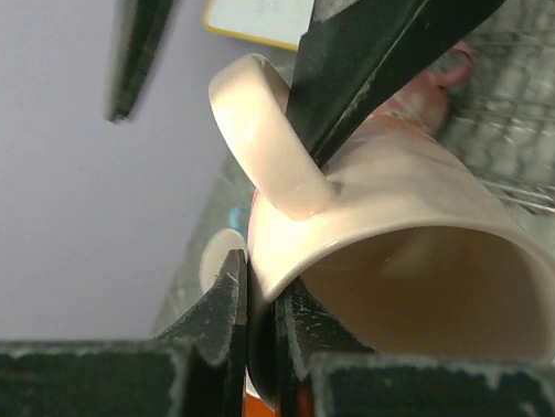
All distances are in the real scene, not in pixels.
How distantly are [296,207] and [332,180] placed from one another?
0.02 m

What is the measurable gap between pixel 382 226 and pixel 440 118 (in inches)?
14.86

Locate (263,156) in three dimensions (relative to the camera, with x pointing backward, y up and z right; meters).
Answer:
(-0.098, 0.012, -0.003)

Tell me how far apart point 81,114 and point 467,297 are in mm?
587

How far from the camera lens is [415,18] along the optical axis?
3.97 inches

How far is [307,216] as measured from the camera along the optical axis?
0.11m

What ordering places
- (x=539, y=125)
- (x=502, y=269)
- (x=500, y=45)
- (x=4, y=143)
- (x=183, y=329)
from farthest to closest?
(x=4, y=143) → (x=500, y=45) → (x=539, y=125) → (x=502, y=269) → (x=183, y=329)

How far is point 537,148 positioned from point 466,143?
0.217ft

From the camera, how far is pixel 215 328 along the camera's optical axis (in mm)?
80

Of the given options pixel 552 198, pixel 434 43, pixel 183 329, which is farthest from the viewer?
pixel 552 198

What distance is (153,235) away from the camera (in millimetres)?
719

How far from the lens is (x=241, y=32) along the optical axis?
0.60 meters

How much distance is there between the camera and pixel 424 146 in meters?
0.14

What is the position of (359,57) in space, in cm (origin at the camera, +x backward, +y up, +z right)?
(-11.0, 3.8, 2.1)

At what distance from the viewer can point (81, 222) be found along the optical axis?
2.115 ft

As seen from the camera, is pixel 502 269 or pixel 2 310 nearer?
pixel 502 269

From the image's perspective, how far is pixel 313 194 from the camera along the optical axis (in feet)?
0.35

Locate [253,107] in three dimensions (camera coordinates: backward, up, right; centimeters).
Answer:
(-9.6, 2.2, -0.5)

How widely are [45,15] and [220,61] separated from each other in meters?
0.26

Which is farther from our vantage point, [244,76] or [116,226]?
[116,226]

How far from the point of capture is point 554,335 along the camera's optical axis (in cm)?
12.1

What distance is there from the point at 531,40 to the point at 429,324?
0.37 m

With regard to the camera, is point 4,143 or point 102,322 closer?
point 4,143
